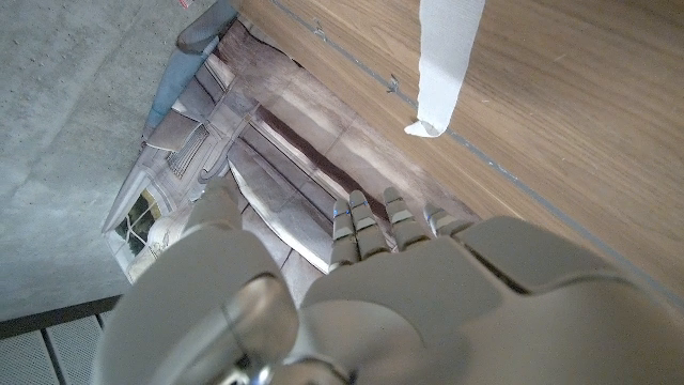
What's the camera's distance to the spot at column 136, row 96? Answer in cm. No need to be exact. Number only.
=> 85
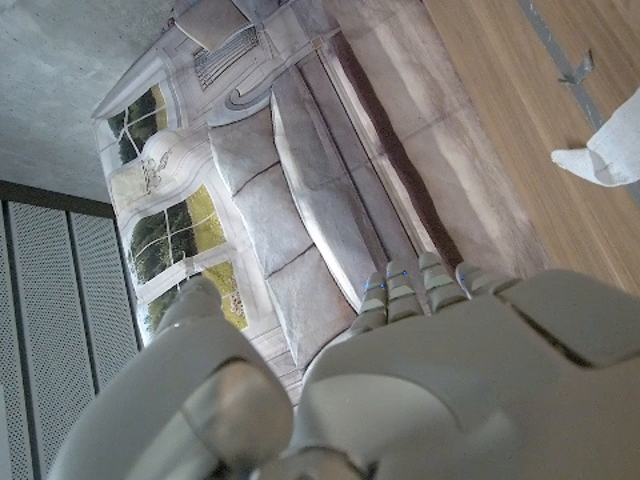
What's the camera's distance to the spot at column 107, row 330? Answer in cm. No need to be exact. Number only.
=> 134
